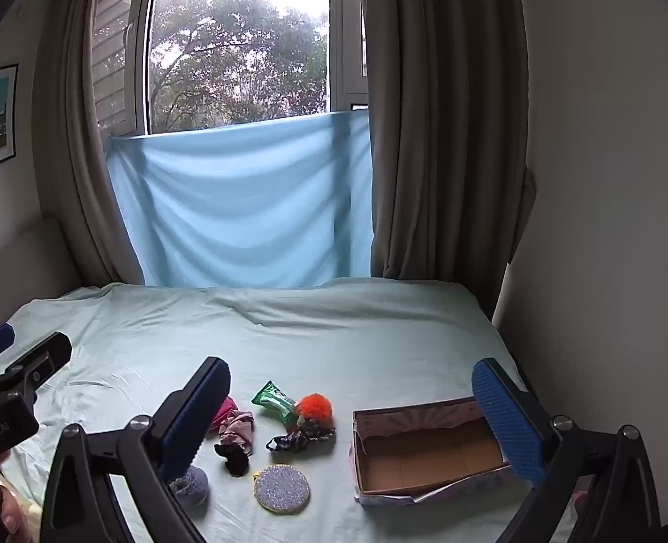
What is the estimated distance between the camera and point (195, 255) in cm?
122.6

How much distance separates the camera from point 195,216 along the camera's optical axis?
114.2cm

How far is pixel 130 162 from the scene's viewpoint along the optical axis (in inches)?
39.62

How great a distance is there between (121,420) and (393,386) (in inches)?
28.53

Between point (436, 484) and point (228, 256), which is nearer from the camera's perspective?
point (436, 484)

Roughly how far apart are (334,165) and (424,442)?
0.957m

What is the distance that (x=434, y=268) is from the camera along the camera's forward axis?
104.9 cm

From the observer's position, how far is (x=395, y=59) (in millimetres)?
654

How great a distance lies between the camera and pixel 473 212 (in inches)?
37.17

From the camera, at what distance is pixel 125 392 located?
1.981 ft

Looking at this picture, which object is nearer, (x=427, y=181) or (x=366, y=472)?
(x=366, y=472)

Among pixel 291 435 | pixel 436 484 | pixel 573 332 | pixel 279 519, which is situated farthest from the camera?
pixel 573 332

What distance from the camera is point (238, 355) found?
759 millimetres

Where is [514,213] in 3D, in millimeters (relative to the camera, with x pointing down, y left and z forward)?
(-206, -622, 840)

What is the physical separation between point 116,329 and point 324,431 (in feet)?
2.848

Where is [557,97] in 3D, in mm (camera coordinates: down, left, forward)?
(-530, -653, 535)

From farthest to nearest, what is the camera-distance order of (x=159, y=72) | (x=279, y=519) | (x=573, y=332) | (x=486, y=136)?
(x=159, y=72)
(x=486, y=136)
(x=573, y=332)
(x=279, y=519)

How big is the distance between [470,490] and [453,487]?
0.070 meters

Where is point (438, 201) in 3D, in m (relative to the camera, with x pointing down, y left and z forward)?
(-0.247, -0.362, 0.931)

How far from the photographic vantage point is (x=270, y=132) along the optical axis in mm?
987

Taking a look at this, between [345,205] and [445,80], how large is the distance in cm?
62.0

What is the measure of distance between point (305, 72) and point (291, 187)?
1.546 feet
